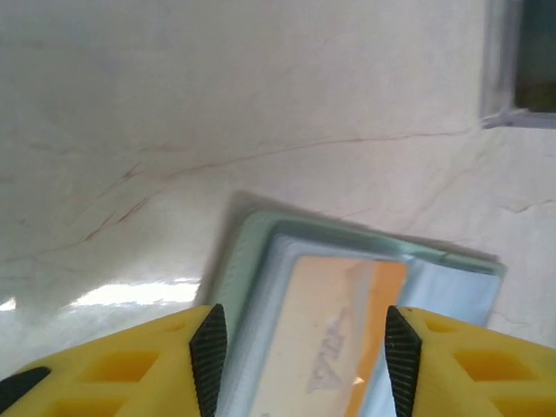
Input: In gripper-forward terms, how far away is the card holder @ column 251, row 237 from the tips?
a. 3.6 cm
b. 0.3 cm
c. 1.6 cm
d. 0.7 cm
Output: a. 3.6 cm
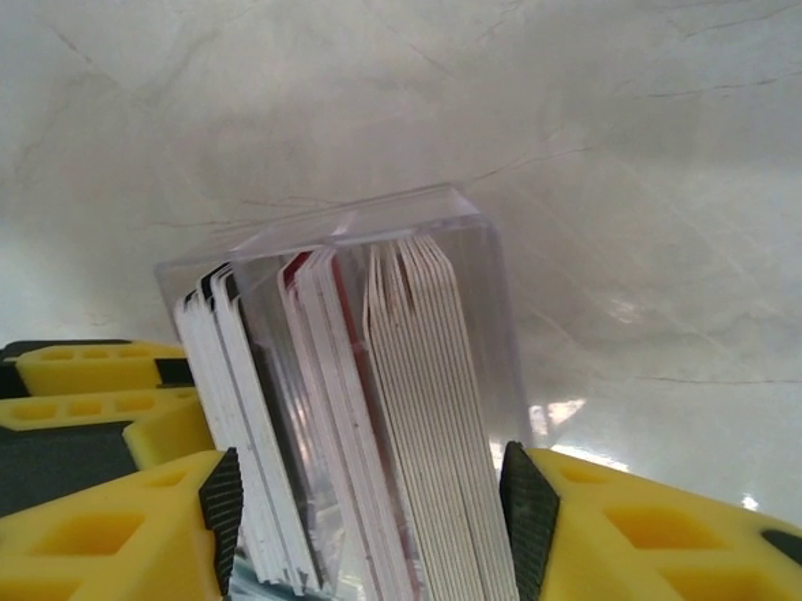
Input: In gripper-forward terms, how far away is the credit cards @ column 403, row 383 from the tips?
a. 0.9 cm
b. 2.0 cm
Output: b. 2.0 cm
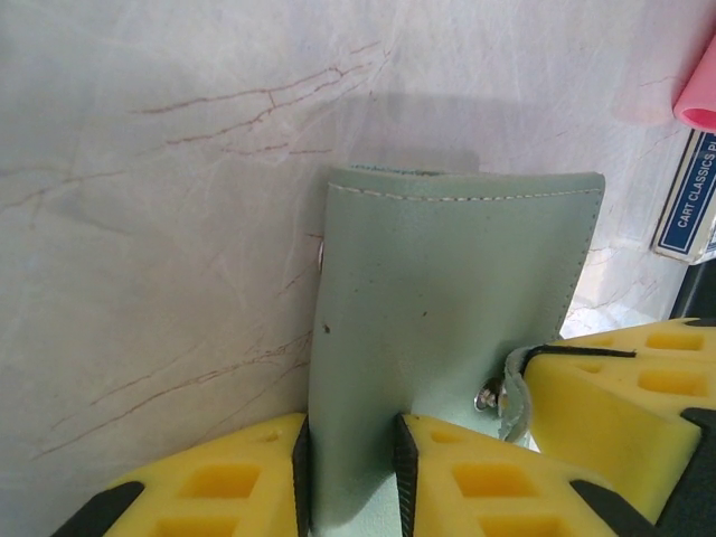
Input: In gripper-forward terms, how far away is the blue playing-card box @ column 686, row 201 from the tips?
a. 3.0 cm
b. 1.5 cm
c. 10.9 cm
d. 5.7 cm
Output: c. 10.9 cm
